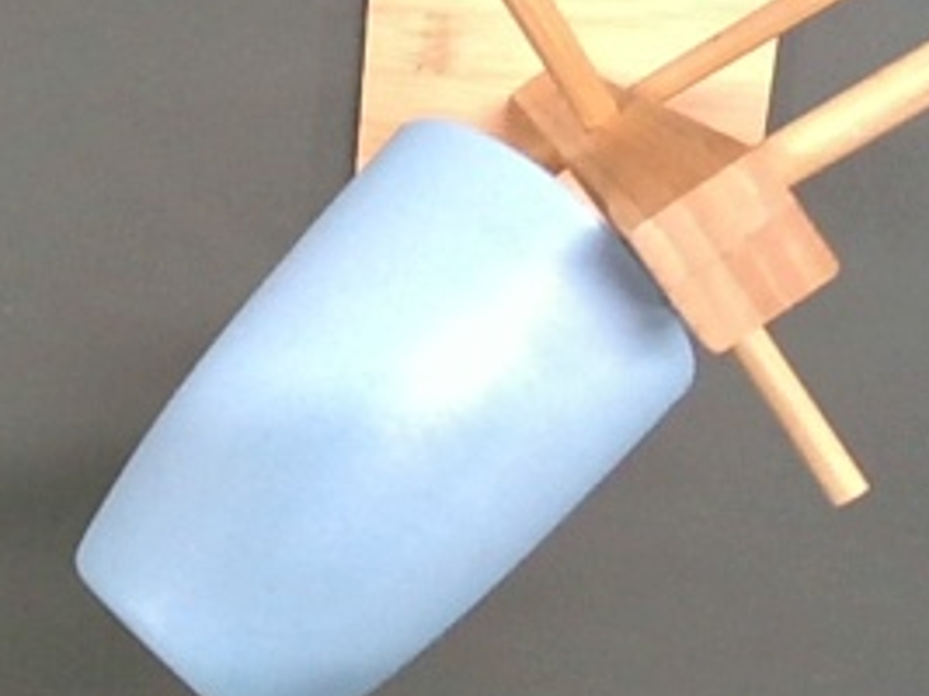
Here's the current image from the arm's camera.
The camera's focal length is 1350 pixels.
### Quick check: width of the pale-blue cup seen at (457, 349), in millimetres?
Around 69mm

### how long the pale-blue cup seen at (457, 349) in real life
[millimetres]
Around 108mm

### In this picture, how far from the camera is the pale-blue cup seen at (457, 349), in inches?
Around 9.3in

